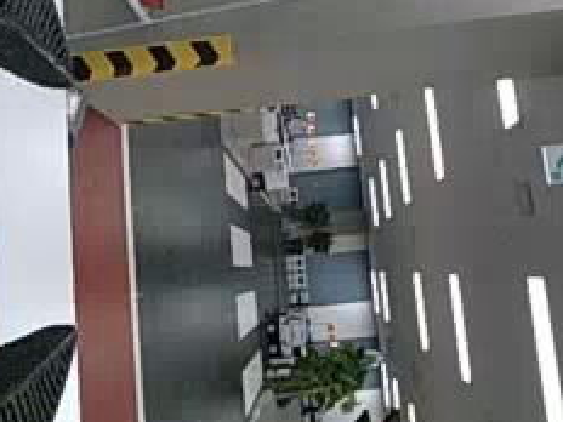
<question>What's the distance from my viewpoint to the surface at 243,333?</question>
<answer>7.04 m</answer>
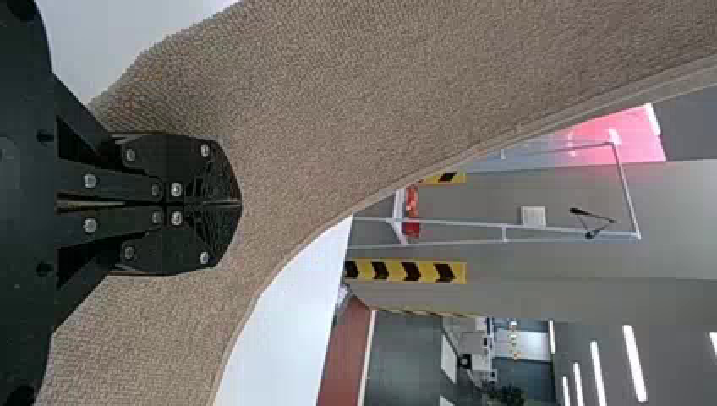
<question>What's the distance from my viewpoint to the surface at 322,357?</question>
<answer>0.40 m</answer>
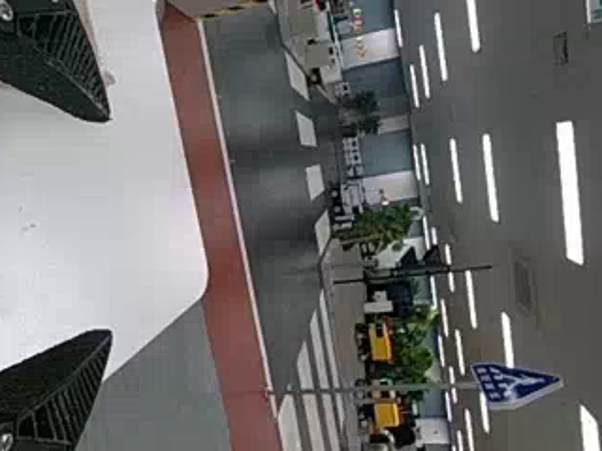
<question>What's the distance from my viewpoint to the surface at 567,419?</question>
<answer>4.64 m</answer>
